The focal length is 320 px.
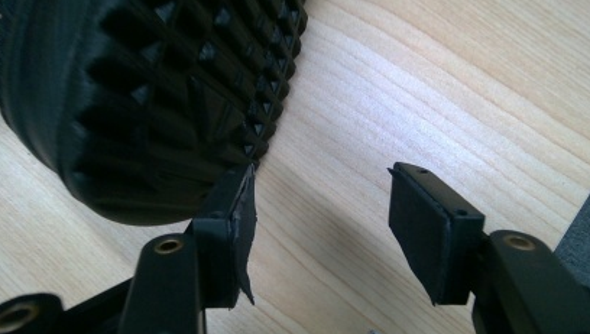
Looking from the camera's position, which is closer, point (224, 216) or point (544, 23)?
point (224, 216)

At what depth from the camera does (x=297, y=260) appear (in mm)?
133

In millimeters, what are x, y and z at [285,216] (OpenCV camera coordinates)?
(-4, 21, 137)

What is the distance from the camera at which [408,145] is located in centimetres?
14.1

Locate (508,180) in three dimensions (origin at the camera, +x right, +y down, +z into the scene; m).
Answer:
(0.094, 0.006, 0.137)

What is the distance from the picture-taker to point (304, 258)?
0.438 ft

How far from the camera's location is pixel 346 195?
13.8 centimetres

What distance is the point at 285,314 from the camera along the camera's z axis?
0.13m

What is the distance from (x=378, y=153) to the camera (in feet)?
0.46

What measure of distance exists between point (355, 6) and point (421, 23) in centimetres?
3.4

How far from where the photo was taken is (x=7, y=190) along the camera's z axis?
0.14 metres

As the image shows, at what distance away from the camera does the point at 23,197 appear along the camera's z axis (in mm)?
140

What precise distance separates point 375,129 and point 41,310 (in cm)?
12.7

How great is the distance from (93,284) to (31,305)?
9.4cm

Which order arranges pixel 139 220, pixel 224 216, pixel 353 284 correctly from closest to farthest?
pixel 224 216, pixel 139 220, pixel 353 284

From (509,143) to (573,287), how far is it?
0.11m

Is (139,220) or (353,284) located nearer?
(139,220)

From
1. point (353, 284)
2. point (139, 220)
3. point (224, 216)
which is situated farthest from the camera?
point (353, 284)

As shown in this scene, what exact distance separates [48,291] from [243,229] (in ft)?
0.37

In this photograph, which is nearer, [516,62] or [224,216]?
[224,216]

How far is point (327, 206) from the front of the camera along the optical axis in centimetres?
13.7

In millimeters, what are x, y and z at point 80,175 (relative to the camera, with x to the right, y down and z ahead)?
(-46, 2, 67)
